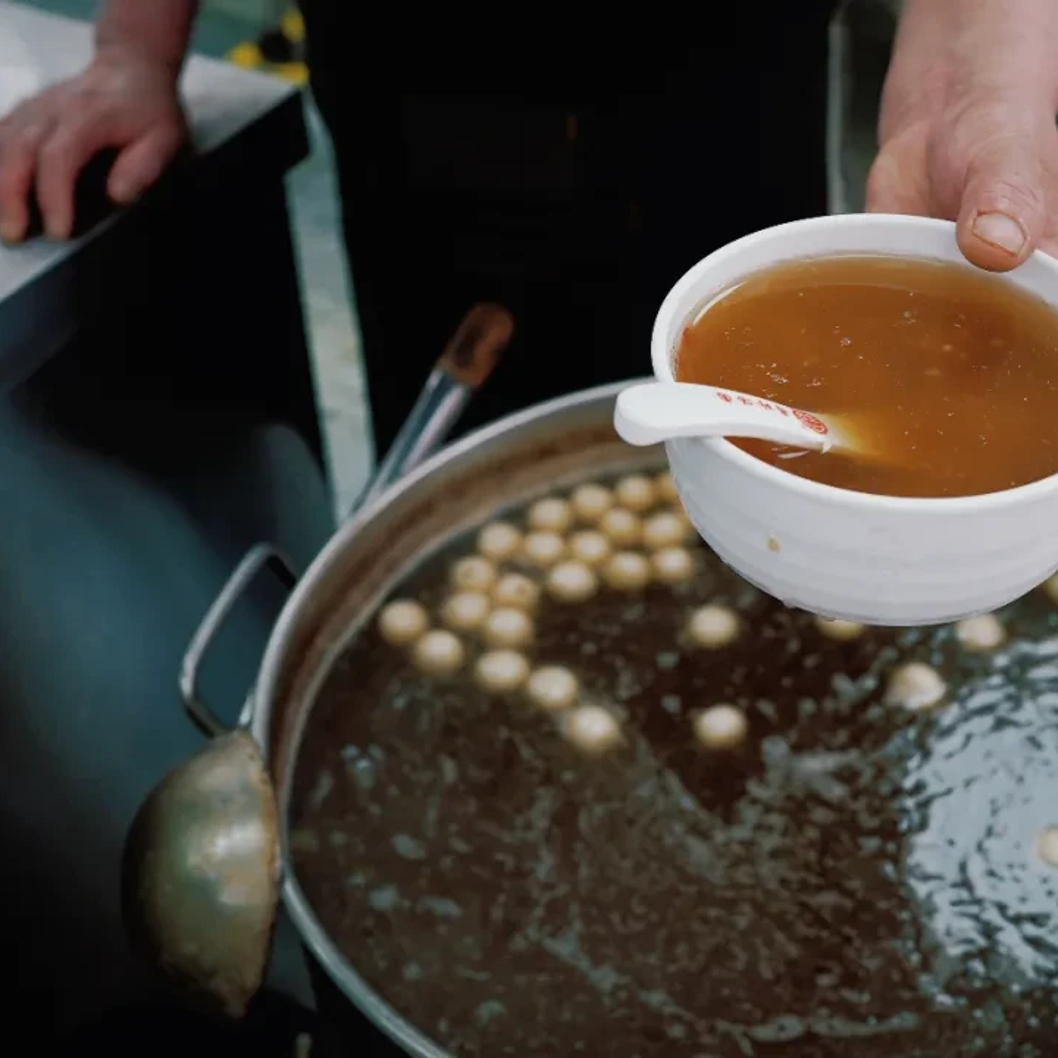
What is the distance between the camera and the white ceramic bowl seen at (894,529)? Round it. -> 58 centimetres
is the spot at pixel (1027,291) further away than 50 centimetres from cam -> yes
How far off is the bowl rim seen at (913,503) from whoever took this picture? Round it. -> 57 centimetres
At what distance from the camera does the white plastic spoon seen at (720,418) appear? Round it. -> 57 centimetres
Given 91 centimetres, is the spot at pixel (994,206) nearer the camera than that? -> yes
